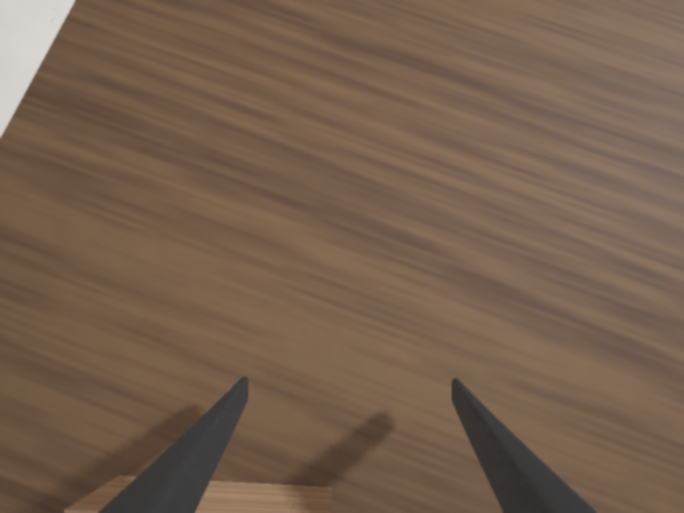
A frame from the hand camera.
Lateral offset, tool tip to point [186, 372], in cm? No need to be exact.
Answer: 6 centimeters left.
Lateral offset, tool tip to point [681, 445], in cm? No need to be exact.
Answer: 13 centimeters right.
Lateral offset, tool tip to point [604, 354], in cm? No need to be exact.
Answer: 10 centimeters right.
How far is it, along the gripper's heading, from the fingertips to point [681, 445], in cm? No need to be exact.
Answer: 1 centimeter.
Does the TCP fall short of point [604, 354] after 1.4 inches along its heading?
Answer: Nope.
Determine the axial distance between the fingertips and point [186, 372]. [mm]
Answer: 12 millimeters.
